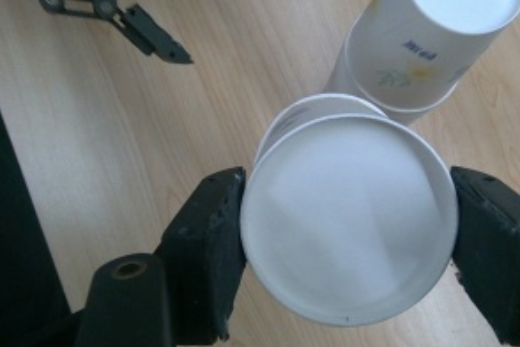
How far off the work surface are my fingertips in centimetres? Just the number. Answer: 20.4
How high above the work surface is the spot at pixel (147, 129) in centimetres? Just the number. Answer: 0.0
